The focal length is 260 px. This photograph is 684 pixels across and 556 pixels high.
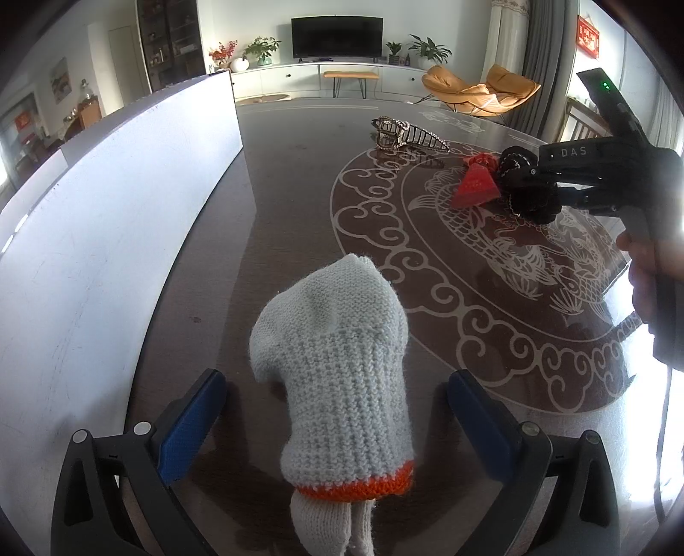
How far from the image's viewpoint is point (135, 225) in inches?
4.32

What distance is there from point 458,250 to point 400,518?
0.506ft

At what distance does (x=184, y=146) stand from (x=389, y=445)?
0.678 feet

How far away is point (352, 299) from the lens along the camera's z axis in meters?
0.087

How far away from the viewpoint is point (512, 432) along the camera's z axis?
61mm

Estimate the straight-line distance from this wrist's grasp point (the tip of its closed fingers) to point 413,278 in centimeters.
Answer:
6.4

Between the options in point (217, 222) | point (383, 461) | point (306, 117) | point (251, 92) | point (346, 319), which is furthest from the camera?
point (251, 92)

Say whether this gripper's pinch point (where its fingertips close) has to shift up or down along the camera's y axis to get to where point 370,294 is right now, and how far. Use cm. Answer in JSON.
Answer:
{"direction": "up", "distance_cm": 3.5}

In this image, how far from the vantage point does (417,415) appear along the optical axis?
0.103 m

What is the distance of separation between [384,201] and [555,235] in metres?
0.168

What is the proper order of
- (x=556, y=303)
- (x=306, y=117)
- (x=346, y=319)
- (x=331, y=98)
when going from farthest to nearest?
(x=331, y=98) → (x=306, y=117) → (x=556, y=303) → (x=346, y=319)

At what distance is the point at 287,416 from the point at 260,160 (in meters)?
0.233

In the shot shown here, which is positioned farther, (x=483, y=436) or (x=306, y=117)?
(x=306, y=117)

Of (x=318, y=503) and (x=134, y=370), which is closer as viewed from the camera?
(x=318, y=503)

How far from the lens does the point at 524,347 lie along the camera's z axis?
118mm

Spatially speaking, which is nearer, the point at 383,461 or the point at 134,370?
the point at 383,461

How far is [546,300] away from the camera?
0.136 m

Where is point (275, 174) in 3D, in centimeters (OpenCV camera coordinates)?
(-5.4, -10.7, 21.2)

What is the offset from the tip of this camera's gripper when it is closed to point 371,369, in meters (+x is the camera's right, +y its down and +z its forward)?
(0.011, -0.013, -0.055)

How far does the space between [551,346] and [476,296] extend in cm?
6.0

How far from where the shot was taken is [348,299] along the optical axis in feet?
0.287

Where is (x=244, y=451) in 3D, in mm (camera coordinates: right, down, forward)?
(-39, 66, 94)

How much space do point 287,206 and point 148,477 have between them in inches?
7.12

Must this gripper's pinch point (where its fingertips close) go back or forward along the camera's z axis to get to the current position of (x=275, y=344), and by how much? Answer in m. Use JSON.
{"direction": "back", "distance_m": 0.042}

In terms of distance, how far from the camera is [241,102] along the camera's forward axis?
79.63 inches

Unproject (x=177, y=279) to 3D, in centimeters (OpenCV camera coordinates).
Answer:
(-10.1, -1.0, 14.6)

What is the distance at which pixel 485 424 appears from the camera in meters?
0.071
